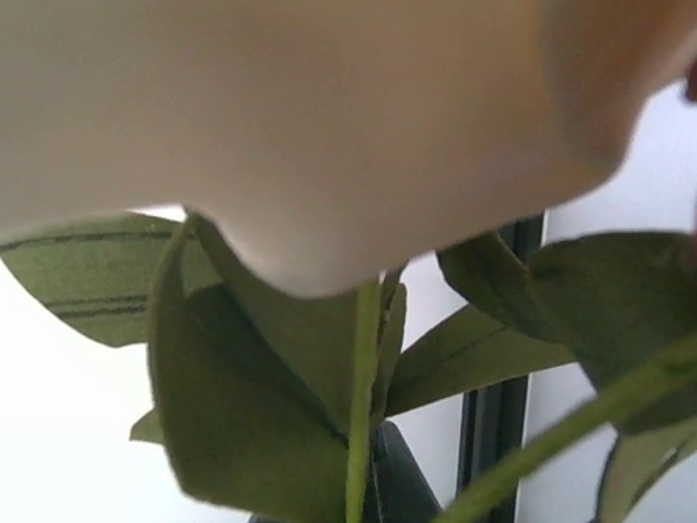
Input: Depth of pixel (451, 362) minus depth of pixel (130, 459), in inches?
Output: -9.8 inches
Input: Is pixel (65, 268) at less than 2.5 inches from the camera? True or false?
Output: False
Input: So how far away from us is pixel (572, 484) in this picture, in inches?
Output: 14.4 inches
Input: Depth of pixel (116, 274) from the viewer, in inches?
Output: 3.8 inches
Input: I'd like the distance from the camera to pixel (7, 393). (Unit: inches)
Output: 12.9 inches
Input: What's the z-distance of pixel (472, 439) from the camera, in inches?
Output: 16.1 inches
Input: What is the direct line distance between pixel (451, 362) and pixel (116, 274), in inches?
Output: 2.3 inches
